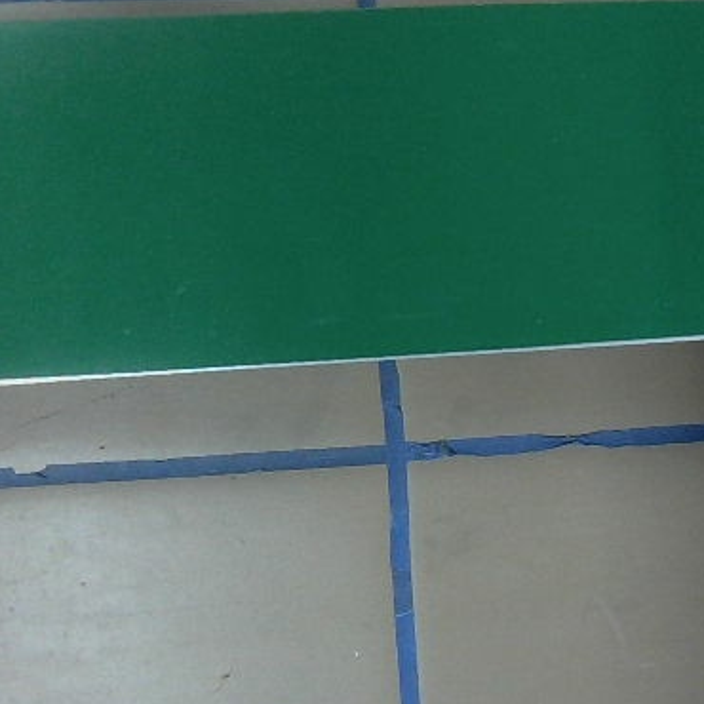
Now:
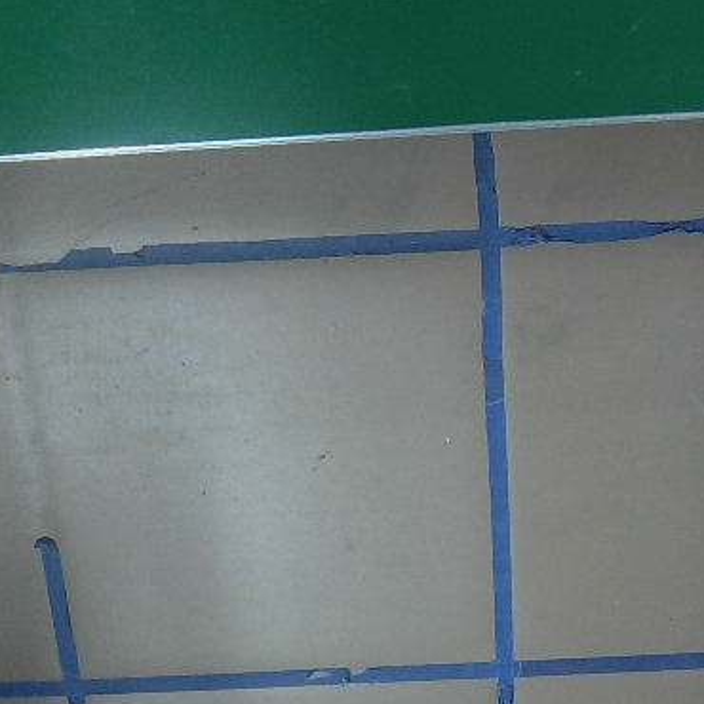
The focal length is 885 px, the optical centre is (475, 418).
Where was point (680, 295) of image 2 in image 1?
[580, 504]
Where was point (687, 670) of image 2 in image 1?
out of view
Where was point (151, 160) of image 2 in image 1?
[60, 383]
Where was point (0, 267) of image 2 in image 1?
out of view
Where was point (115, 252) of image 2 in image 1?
[17, 472]
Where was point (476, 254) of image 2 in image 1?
[383, 468]
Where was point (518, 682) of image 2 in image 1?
out of view
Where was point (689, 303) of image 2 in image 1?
[590, 511]
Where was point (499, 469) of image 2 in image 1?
[409, 682]
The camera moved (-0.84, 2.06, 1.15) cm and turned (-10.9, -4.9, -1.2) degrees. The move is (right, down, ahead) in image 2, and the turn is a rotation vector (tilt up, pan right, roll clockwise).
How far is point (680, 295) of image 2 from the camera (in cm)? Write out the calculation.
Match in image 1: (580, 504)
Lens distortion: small
Without the rotation = (580, 504) rotated by (10.9, 4.9, 1.2) degrees = (658, 338)
Parallax in y = 338 - 295 = 43 px
Pixels from centre = 338 - 418 = -80 px
Depth = (focal length * move down - pixels from centre * move ahead) / parallax = (885 * 2.06 - (-80) * 1.15) / 43 = (1823.1 - (-92)) / 43 = 1915.1 / 43 = 44.5 cm
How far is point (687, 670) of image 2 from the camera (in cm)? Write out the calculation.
Match in image 1: out of view, so can't triangulate
Depth by eye ~ 50.1 cm
